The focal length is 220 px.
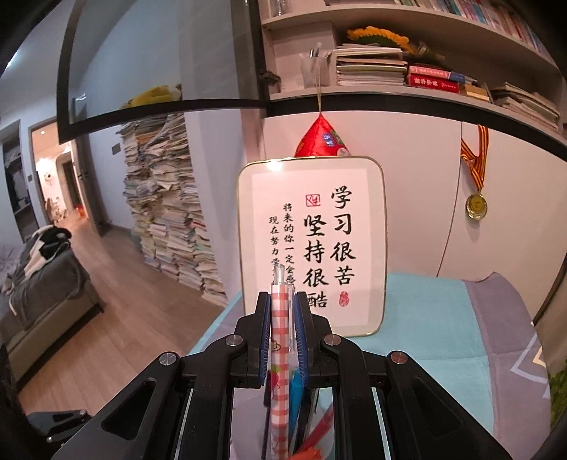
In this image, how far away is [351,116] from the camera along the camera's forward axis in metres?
0.431

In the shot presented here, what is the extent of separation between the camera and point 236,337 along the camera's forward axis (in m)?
0.079

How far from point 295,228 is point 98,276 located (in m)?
2.002

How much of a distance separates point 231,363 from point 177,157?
91.8 cm

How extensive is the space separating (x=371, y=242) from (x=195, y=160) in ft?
1.976

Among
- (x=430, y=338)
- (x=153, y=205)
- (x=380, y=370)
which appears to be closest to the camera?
(x=380, y=370)

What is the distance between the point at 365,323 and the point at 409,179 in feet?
1.192

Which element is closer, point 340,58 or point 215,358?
point 215,358

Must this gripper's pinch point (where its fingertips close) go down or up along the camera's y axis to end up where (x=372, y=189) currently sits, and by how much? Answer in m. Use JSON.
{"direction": "up", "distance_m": 0.104}

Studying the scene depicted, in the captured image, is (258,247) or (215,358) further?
(258,247)

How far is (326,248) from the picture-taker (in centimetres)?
26.9

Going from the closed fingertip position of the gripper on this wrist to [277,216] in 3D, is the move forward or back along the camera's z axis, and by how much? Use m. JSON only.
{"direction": "forward", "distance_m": 0.147}

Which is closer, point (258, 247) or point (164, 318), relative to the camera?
point (258, 247)

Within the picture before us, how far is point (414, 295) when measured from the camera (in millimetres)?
318

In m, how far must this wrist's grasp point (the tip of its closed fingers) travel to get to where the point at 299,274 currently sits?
0.149

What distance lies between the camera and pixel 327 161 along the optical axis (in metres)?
0.262

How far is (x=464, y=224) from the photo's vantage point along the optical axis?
410 mm

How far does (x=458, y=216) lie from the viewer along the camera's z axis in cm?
41.3

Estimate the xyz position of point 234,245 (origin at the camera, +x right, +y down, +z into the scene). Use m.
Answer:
(-0.163, 0.012, 0.731)

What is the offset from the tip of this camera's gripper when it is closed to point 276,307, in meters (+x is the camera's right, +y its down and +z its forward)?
(-0.004, -0.001, -0.017)

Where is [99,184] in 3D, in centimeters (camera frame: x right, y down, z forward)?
(-250.0, -78.3, 214.2)

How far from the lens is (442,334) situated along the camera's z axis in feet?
0.775

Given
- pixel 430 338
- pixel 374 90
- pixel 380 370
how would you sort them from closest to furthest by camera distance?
pixel 380 370 → pixel 430 338 → pixel 374 90

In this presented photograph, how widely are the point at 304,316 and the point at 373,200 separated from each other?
0.691 ft

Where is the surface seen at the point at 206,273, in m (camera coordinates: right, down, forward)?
(-0.383, 0.159, 1.048)

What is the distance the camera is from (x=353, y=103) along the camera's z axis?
0.430 m

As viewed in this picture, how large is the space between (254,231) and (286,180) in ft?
0.256
